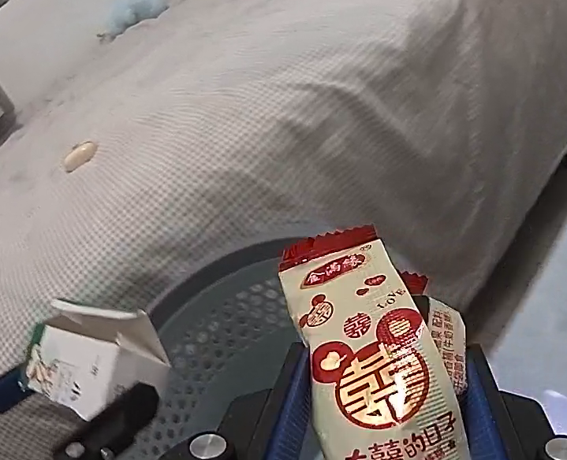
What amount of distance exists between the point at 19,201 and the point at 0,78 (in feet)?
3.788

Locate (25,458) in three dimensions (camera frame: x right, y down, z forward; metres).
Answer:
(-0.256, 0.207, 0.376)

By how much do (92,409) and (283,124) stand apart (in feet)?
1.061

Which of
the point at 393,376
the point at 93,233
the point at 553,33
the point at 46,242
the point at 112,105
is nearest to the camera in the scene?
the point at 393,376

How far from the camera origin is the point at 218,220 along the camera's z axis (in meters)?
0.430

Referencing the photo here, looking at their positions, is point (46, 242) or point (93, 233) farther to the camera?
point (46, 242)

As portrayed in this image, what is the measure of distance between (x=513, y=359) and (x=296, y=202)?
276mm

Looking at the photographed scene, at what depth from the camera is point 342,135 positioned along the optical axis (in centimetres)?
47.3

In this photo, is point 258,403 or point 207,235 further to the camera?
point 207,235

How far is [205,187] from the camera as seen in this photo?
424 millimetres

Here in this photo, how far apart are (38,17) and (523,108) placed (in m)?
1.648

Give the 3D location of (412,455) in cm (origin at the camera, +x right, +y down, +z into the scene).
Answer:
(2.6, 5.0, 9.5)

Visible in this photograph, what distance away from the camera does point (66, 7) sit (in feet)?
5.023

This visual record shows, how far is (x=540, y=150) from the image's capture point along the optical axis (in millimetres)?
672

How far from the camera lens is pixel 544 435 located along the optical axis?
75mm

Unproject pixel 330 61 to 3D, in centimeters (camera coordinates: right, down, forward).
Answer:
(4.3, -17.3, 47.3)

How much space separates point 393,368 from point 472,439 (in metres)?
0.025

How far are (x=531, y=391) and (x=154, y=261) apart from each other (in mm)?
313

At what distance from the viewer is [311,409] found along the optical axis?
0.372 feet

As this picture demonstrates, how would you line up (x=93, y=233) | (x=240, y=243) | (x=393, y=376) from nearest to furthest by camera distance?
(x=393, y=376) → (x=240, y=243) → (x=93, y=233)

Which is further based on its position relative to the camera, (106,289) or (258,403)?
(106,289)

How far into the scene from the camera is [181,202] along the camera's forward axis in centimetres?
42.0

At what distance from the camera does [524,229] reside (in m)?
0.791
